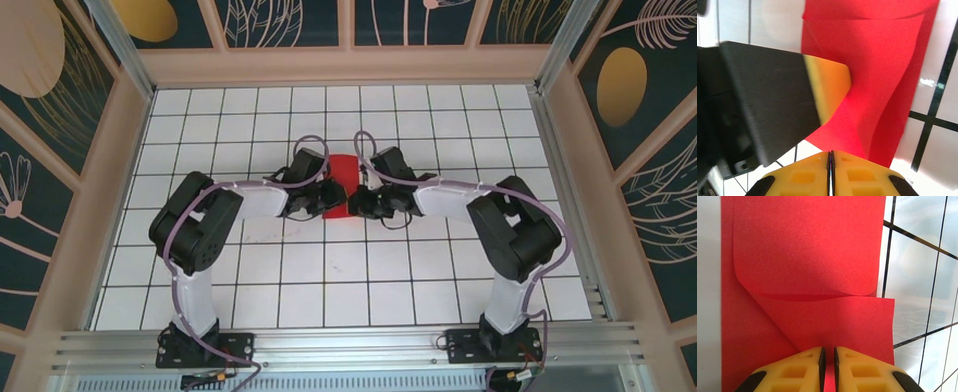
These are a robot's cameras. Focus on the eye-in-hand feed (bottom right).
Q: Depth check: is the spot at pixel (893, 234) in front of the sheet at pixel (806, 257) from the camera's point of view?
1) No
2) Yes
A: 1) No
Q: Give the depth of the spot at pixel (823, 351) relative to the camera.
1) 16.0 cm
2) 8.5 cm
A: 2) 8.5 cm
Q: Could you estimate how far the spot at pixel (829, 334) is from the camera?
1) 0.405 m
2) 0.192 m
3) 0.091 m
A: 3) 0.091 m
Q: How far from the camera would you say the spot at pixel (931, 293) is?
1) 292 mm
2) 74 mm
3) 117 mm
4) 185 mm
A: 4) 185 mm
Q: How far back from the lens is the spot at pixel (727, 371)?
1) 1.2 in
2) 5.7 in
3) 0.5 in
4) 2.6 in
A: 4) 2.6 in
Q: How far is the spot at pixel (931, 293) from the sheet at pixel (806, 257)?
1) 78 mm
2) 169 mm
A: 2) 169 mm
